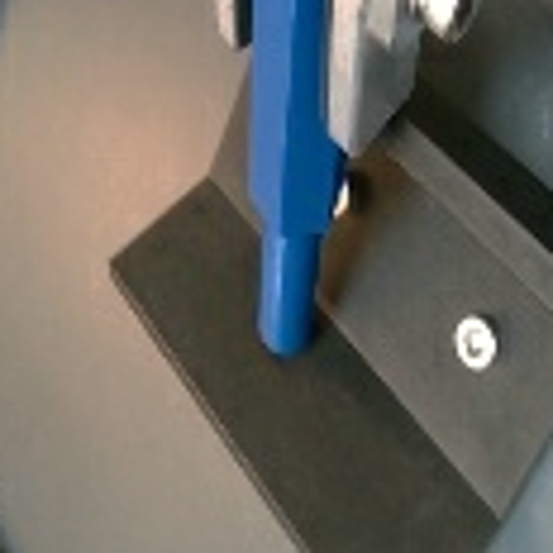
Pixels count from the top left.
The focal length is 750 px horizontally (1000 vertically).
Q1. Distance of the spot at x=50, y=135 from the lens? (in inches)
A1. The camera is 12.1 in from the spot at x=50, y=135.

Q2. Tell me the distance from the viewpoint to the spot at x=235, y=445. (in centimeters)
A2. 20.0 cm from the camera.

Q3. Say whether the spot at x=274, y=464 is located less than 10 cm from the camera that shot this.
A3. No

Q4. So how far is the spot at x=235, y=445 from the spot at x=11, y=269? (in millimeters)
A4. They're about 169 mm apart.

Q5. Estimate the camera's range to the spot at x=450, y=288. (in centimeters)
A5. 19.5 cm, roughly.

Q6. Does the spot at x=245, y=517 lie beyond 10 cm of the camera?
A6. Yes

